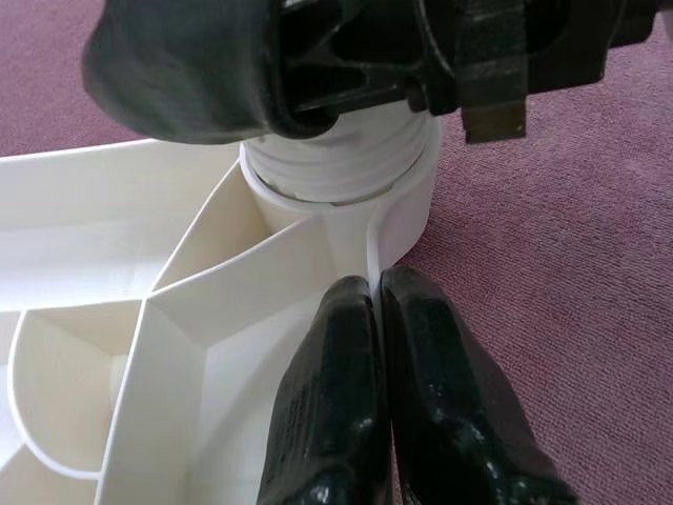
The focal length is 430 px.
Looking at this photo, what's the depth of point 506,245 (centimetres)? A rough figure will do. About 14 centimeters
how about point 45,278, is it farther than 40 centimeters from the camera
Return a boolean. False
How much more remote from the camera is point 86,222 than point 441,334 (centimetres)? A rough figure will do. About 12 centimeters
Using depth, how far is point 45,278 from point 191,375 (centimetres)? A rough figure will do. About 9 centimeters
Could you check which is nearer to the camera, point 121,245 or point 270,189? Point 270,189
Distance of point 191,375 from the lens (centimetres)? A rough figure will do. About 14 centimeters
